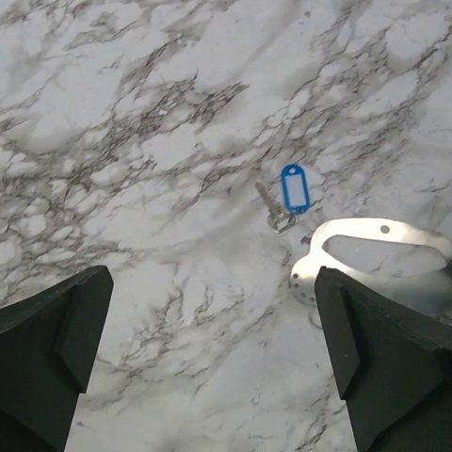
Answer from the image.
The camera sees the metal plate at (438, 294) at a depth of 30.5 cm.
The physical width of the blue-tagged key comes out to 2.2 cm.
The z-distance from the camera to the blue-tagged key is 34.2 cm.
